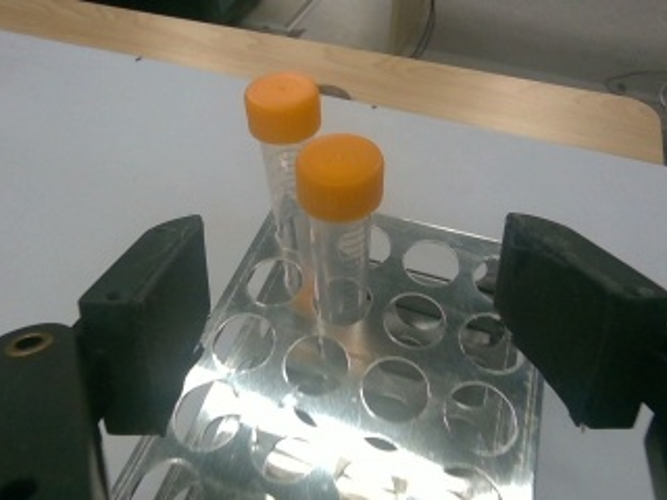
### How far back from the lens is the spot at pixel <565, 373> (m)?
0.086 metres

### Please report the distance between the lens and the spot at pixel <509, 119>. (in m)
0.347 metres

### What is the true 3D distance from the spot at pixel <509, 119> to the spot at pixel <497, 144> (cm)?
6.1 centimetres

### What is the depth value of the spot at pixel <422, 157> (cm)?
29.4 centimetres

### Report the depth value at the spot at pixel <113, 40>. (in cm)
42.4 centimetres

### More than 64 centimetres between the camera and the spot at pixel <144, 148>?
No

